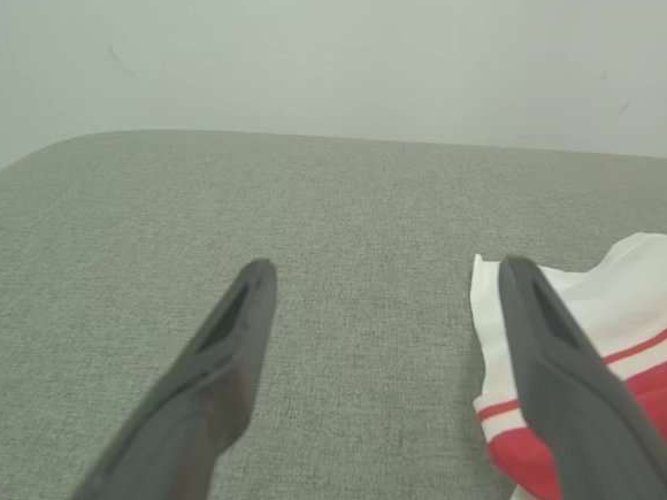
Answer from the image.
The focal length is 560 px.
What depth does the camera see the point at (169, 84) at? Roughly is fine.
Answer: 65cm.
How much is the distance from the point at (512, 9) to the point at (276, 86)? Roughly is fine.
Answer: 27cm.
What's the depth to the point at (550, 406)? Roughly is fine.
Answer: 8cm.
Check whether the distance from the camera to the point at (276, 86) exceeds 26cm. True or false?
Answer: True.
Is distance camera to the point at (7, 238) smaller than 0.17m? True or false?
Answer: False.
